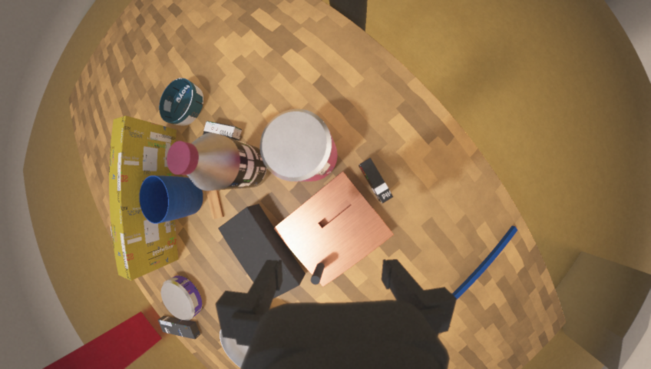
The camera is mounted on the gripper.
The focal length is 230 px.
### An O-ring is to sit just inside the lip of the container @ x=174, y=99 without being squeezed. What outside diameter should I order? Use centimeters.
7.8 cm.

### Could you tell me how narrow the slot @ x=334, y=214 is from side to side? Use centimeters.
0.9 cm.

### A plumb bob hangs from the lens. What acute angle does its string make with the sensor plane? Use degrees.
84°.

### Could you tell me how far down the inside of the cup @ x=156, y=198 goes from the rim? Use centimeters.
8.6 cm.

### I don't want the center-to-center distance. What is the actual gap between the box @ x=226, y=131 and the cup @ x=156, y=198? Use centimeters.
7.4 cm.

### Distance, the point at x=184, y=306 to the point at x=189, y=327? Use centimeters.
6.1 cm.

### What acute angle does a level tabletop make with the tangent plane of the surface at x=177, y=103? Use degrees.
0°.

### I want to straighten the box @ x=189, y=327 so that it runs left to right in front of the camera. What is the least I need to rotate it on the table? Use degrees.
9°.

